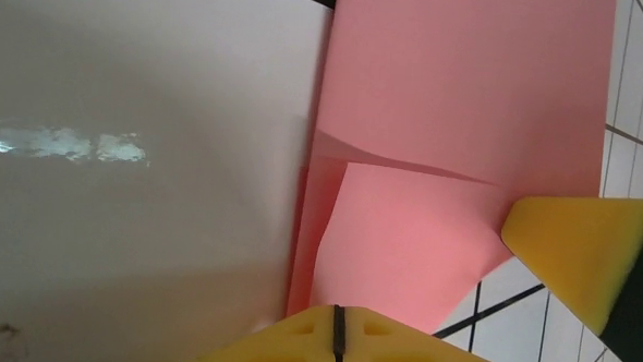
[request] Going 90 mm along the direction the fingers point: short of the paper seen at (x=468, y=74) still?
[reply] no
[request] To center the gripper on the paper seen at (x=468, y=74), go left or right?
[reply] right
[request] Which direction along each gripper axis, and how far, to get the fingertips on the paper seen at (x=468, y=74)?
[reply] 41 mm right, 39 mm up and 67 mm forward
